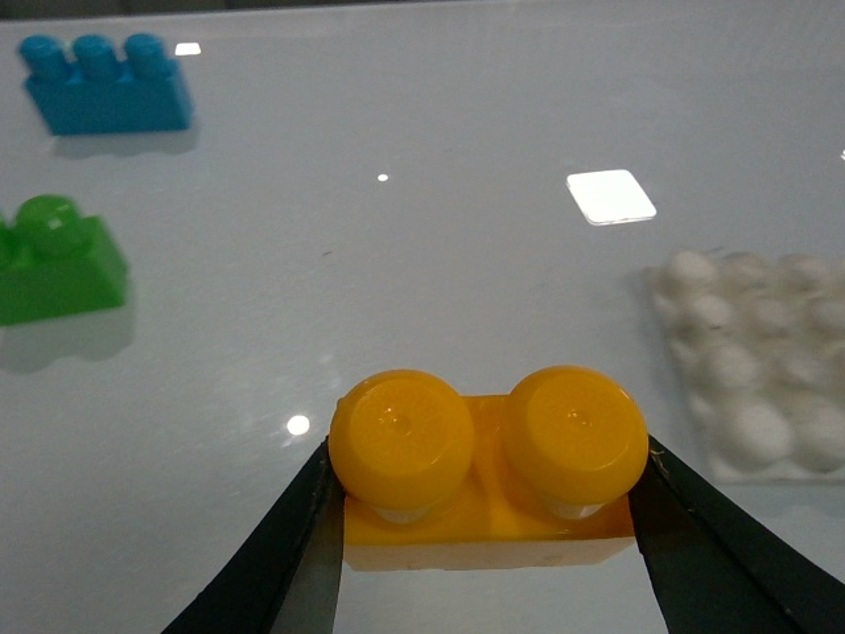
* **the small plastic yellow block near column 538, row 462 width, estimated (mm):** 26
